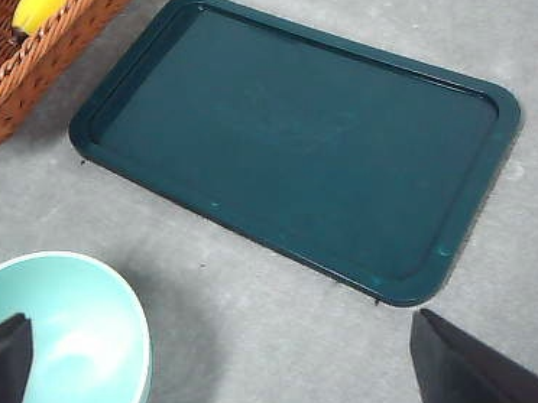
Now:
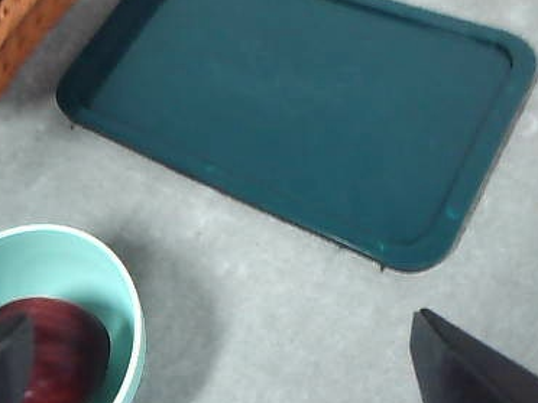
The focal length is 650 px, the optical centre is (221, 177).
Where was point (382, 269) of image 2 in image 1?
[377, 302]
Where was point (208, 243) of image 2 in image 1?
[211, 275]
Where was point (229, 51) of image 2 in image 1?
[233, 95]
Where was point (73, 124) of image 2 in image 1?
[83, 160]
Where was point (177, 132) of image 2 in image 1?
[183, 169]
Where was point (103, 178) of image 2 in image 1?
[111, 211]
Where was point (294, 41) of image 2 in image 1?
[295, 87]
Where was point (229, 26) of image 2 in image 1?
[234, 72]
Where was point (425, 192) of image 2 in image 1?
[418, 231]
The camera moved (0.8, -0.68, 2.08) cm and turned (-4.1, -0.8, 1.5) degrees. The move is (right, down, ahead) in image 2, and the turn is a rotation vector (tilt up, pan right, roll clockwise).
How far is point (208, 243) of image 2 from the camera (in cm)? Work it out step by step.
Match in image 1: (211, 275)
Lens distortion: small
Without the rotation = (211, 275) rotated by (4.1, 0.8, -1.5) degrees = (222, 228)
Parallax in y = 228 − 243 = -15 px
Pixels from centre = 228 − 177 = 51 px
Depth = (focal length × move down − pixels from centre × move ahead) ÷ parallax = (650 × (-0.68) − 51 × 2.08) ÷ (-15) = (-442 − 106.08) ÷ (-15) = -548.08 ÷ (-15) = 36.5 cm
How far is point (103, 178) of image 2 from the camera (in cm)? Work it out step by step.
Match in image 1: (111, 211)
Lens distortion: small
Without the rotation = (111, 211) rotated by (4.1, 0.8, -1.5) degrees = (121, 167)
Parallax in x = 121 − 103 = 18 px
Pixels from centre = 121 − 221 = -100 px
Depth = (focal length × move right − pixels from centre × move ahead) ÷ parallax = (650 × 0.8 − (-100) × 2.08) ÷ 18 = (520 − (-208)) ÷ 18 = 728 ÷ 18 = 40.4 cm
